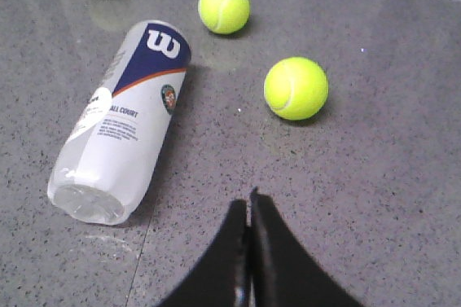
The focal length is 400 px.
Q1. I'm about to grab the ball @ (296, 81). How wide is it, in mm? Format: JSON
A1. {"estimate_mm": 65}

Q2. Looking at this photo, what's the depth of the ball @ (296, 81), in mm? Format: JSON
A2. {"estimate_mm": 397}

